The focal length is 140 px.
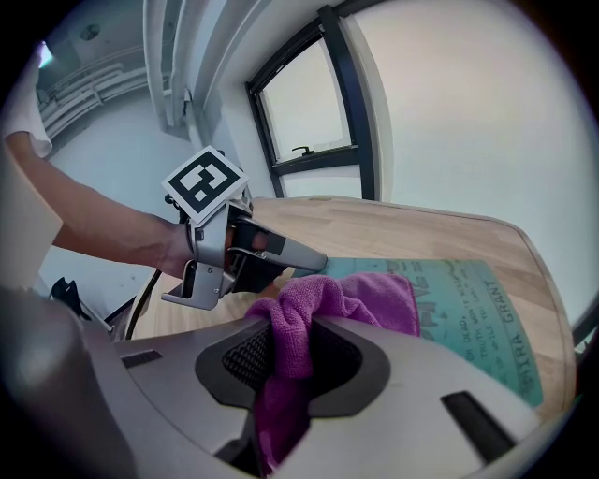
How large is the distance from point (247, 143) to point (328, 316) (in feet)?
4.625

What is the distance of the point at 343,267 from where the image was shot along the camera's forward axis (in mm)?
167

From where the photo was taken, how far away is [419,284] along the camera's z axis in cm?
11.5

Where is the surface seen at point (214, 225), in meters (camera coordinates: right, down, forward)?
(-0.068, -0.015, 0.103)

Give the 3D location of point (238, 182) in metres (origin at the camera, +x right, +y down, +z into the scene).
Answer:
(-0.054, -0.055, 0.114)

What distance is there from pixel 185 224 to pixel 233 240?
1.91 inches

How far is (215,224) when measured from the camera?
0.340ft

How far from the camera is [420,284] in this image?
4.51 inches

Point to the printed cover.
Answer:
(468,305)

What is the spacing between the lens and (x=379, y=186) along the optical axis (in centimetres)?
68.9

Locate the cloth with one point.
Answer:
(346, 297)

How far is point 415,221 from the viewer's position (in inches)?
10.64

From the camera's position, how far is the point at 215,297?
12.1cm

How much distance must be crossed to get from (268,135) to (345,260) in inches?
53.84

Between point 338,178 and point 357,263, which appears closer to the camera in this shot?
point 357,263

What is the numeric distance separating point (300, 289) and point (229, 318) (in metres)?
0.146

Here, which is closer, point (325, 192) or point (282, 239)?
point (282, 239)

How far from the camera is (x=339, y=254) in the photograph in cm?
24.3

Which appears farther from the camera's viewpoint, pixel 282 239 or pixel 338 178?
pixel 338 178
